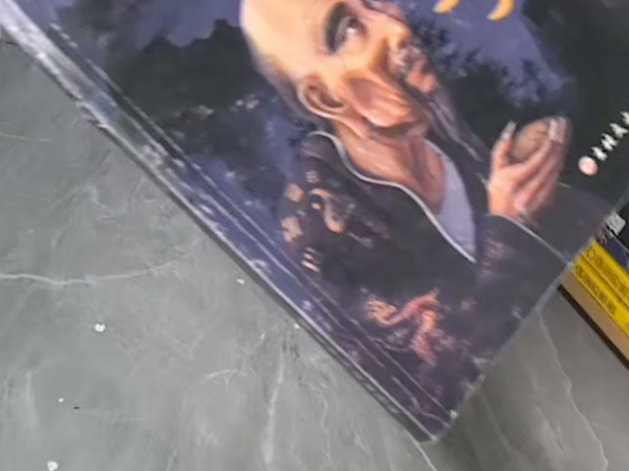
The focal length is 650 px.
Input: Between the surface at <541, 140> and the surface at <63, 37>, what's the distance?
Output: 12.9 centimeters
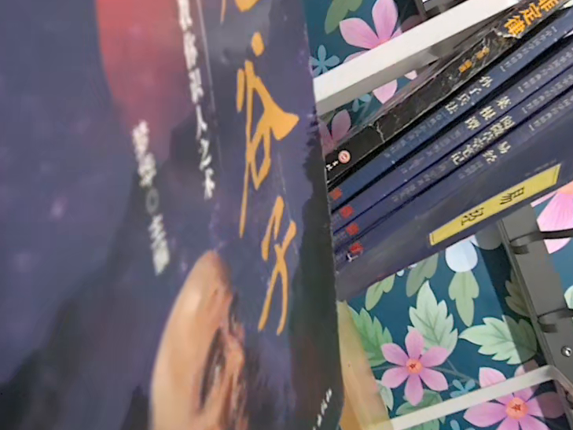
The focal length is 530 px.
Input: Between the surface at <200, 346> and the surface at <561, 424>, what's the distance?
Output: 61.6 centimeters
